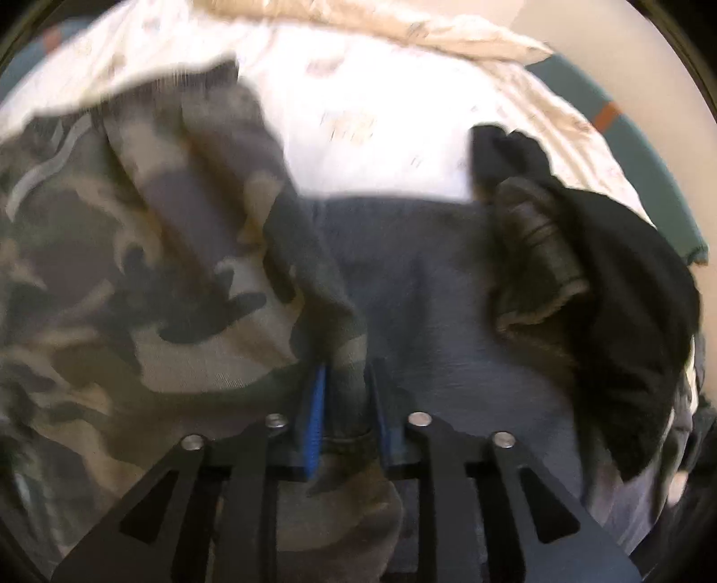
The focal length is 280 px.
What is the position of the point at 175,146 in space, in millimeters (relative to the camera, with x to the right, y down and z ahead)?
(-128, -112, 150)

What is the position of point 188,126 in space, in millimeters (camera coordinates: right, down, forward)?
(-123, -132, 154)

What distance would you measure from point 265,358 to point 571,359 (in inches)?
7.18

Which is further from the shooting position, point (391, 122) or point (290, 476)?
point (391, 122)

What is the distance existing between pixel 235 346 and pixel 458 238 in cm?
14.9

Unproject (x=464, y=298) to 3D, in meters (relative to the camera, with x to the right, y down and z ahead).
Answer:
(0.067, 0.000, 0.153)

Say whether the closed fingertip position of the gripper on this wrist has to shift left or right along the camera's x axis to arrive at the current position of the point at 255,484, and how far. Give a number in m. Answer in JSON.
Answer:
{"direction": "left", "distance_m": 0.025}

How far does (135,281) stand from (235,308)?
0.073m

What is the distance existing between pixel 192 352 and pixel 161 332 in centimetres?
2.3

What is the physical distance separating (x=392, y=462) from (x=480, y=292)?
12.4 cm

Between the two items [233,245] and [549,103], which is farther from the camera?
[549,103]

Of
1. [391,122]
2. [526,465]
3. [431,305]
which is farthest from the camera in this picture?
[391,122]

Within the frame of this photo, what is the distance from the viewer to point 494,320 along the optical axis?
147mm

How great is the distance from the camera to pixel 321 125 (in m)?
0.245

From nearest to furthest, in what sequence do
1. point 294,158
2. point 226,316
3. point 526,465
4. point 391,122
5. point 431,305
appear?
point 526,465, point 226,316, point 431,305, point 294,158, point 391,122

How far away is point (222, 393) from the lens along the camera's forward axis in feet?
0.372

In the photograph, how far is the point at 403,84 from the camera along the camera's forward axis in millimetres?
332

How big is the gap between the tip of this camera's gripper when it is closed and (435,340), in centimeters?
4.8

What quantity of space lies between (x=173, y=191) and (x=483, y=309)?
206mm

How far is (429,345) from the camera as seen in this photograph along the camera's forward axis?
140 mm

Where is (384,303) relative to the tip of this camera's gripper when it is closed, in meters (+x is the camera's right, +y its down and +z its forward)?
(0.017, -0.034, 0.020)

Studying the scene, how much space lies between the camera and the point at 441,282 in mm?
157

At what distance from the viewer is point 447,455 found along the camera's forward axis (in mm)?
63

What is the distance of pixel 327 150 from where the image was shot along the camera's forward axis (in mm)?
231

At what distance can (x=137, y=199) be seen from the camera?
0.464 ft

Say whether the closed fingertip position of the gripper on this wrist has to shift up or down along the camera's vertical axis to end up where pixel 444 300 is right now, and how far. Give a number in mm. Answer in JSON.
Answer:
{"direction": "up", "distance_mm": 36}

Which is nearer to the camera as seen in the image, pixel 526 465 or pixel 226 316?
pixel 526 465
